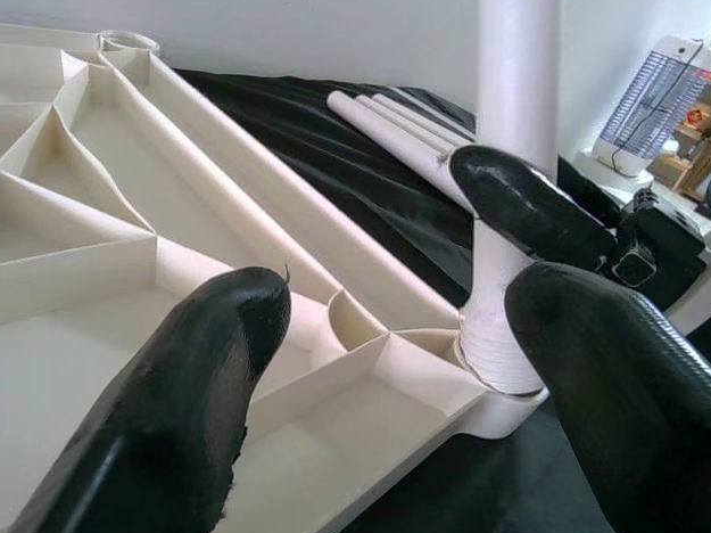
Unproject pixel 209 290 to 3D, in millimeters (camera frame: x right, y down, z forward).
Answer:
(-25, 4, 80)

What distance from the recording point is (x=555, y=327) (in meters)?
0.083

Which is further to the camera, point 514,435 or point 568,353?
point 514,435

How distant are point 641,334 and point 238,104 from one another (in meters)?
0.558

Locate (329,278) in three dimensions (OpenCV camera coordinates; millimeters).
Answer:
(-14, 7, 260)

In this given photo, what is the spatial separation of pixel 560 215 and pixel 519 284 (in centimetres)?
9.7

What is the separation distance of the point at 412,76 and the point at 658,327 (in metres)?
0.814

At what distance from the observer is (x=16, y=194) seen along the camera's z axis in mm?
253

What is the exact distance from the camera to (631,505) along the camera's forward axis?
65mm

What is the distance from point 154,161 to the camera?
349 mm

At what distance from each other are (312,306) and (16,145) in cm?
21.2

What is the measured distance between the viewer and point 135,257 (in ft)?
0.808

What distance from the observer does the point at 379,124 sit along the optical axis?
1.893ft

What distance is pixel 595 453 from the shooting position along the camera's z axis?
0.237 feet

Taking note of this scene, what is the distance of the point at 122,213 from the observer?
27.9 cm

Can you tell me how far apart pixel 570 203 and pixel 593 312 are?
11.6cm

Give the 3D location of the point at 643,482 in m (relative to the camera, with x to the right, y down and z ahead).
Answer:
(0.040, 0.030, 0.063)

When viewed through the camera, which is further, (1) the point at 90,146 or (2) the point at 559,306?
(1) the point at 90,146

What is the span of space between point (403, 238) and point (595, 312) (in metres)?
0.349

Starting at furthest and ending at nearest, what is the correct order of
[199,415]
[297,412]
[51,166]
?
[51,166], [297,412], [199,415]

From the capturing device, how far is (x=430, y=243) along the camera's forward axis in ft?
1.413

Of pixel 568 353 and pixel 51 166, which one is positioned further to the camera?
pixel 51 166

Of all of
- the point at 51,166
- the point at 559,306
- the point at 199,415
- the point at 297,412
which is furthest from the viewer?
the point at 51,166
